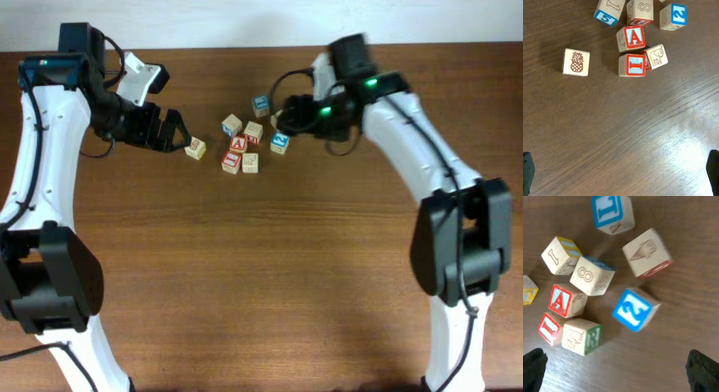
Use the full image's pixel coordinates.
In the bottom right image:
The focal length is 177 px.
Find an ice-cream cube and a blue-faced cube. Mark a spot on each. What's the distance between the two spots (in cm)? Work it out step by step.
Ice-cream cube: pixel (647, 252), depth ≈ 15.5 cm
Blue-faced cube: pixel (636, 309), depth ≈ 16.2 cm
Gap in the image plane ≈ 5.1 cm
Depth gap = 16.2 - 15.5 = 0.7 cm
Straight-line distance = √(gap in the image plane² + depth gap²) = √(5.1² + 0.7²) = 5.1 cm
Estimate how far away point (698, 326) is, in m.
0.166
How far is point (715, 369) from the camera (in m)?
0.071
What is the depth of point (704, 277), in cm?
16.2
